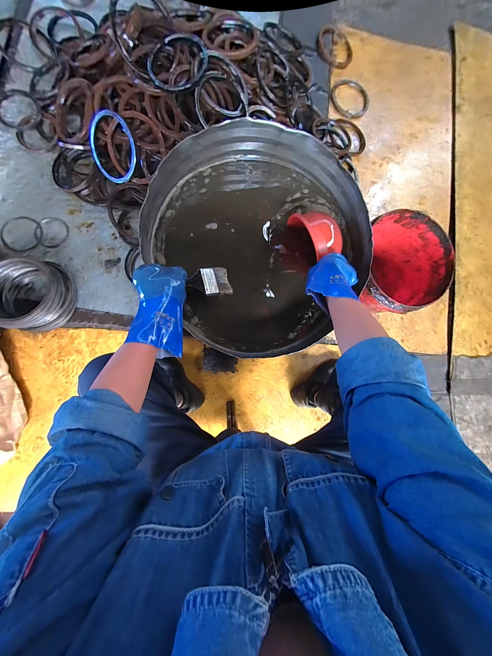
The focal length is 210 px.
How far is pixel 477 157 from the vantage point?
102.1cm

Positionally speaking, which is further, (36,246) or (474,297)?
(474,297)

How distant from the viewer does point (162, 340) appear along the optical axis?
383 mm

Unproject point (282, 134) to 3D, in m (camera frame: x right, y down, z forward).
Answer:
(0.095, -0.496, 0.547)

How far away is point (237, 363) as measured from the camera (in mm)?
862

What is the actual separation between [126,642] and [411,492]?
239 millimetres

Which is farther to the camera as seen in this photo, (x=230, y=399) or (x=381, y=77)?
(x=381, y=77)

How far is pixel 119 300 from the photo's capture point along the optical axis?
0.82 meters

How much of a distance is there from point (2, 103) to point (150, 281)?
1.15 m

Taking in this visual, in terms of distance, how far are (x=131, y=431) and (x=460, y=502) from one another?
325mm

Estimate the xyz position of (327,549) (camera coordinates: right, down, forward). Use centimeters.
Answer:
(6.9, 18.8, 18.1)

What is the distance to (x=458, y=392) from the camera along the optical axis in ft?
3.04

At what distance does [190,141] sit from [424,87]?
1409 millimetres

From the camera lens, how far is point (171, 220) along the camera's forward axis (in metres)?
0.57

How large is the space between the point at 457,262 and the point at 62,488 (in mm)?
1400

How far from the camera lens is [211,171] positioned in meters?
0.60

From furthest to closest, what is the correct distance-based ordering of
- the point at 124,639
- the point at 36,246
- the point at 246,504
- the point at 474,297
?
the point at 474,297, the point at 36,246, the point at 246,504, the point at 124,639

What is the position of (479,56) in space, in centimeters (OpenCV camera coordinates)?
(122.7, -142.6, 112.1)

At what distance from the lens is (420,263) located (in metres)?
0.74

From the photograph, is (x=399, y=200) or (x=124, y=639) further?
(x=399, y=200)

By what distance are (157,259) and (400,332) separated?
100.4cm

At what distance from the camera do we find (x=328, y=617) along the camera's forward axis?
119 mm

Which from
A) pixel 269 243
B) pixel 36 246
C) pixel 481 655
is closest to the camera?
pixel 481 655
